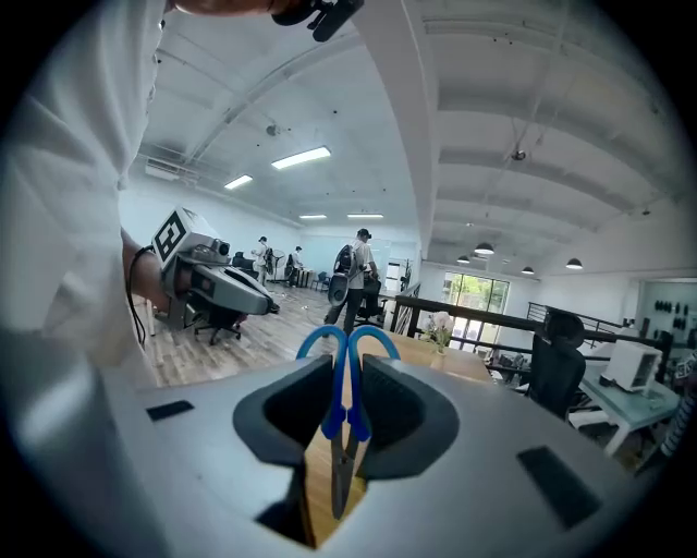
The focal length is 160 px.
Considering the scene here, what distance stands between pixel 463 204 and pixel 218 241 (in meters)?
5.320

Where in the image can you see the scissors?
(346, 376)

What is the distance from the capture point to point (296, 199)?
19.122 feet

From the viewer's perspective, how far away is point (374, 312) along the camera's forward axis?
9.411 feet

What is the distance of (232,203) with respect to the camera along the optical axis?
4354 mm

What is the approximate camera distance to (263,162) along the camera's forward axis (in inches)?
138.42

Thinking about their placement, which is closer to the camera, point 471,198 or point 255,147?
point 255,147

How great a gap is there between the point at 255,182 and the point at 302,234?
2.548 metres

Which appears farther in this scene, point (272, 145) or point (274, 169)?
point (274, 169)

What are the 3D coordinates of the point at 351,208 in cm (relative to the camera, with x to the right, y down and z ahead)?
(14.0, -247.8, 569.5)

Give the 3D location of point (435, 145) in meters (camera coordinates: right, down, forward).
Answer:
(1.588, -2.386, 2.301)

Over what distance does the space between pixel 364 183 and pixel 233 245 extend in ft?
14.382

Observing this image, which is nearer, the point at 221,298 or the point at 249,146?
the point at 221,298

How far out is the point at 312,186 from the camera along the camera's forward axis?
477.9 centimetres

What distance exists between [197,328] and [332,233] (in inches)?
199.41

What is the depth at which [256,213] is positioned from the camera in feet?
16.605

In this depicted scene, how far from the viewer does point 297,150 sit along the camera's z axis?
3.084 meters

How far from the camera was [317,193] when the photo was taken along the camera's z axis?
5.196 m
